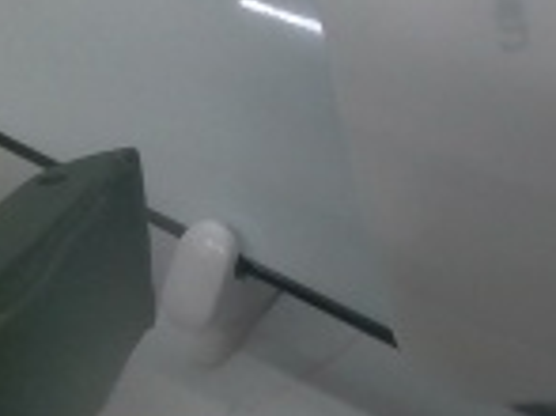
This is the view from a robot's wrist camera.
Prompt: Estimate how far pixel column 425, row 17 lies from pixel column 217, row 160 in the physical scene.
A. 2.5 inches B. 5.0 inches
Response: A.

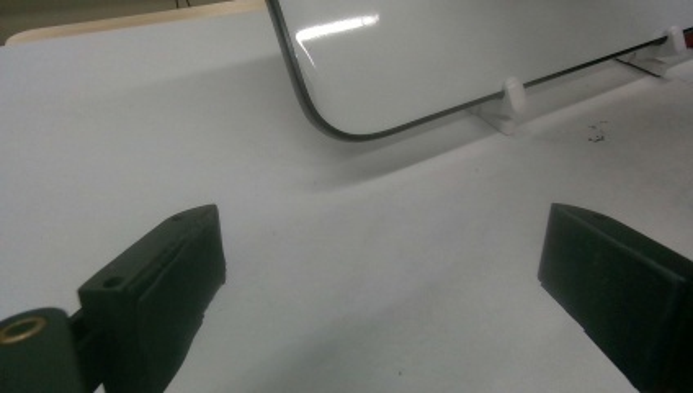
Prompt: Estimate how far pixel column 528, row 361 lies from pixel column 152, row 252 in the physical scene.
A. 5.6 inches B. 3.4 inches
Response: A.

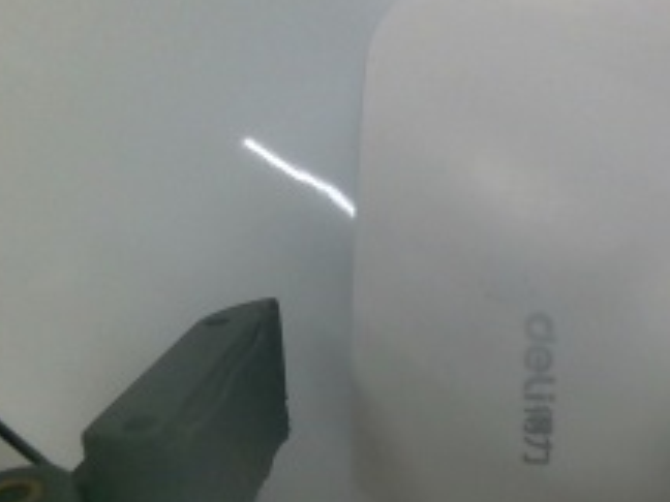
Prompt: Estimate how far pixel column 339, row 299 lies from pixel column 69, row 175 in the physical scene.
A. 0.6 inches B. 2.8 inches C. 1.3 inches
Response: B.

